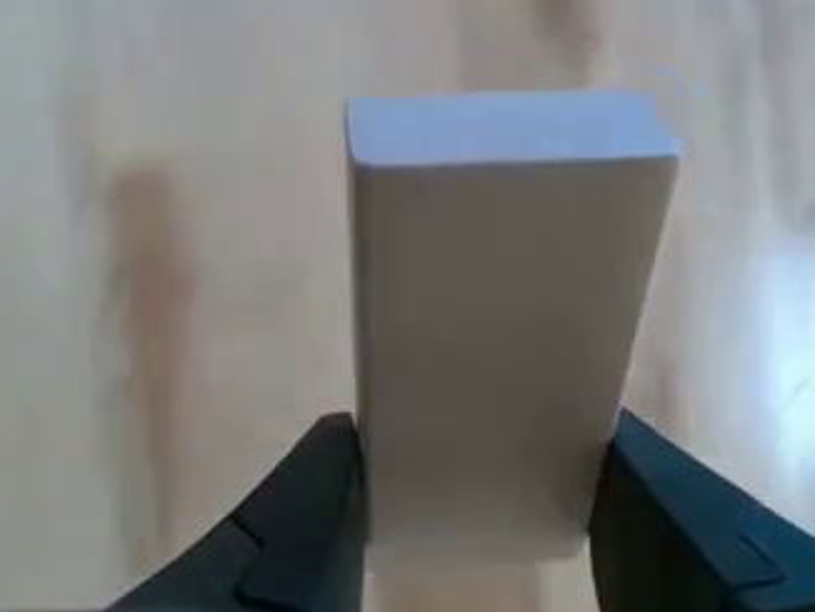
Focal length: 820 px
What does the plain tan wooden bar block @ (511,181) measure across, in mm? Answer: 31 mm, roughly.
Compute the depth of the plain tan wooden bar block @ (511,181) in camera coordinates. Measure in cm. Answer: It's about 7.7 cm away.
